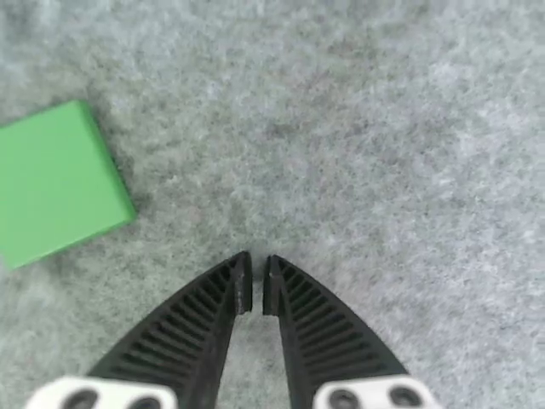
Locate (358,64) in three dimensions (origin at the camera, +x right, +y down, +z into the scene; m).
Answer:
(0.027, -0.042, 0.120)

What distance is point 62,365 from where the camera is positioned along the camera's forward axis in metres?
0.119

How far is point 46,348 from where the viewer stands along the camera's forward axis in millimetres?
118

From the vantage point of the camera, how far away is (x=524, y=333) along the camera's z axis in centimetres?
13.7

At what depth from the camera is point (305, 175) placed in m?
0.122

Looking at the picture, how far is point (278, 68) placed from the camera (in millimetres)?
117

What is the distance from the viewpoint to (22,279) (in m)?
0.116

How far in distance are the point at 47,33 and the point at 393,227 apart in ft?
0.390

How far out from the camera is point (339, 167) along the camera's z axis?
0.123 meters

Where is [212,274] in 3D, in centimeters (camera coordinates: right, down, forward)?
(-1.6, 2.1, 10.7)

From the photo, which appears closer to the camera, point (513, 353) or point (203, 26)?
point (203, 26)

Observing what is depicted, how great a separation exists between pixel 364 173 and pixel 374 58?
0.036 m

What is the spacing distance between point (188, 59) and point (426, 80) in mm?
74

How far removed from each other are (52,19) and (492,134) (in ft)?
0.456

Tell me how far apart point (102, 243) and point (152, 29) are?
0.212ft

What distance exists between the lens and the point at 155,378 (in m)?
0.075

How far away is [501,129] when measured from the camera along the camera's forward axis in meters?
0.128

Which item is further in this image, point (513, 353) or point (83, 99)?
point (513, 353)

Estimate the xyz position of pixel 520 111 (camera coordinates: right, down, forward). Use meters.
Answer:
(0.083, -0.029, 0.128)

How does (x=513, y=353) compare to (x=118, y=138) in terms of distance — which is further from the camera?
(x=513, y=353)

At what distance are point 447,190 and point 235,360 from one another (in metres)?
0.089
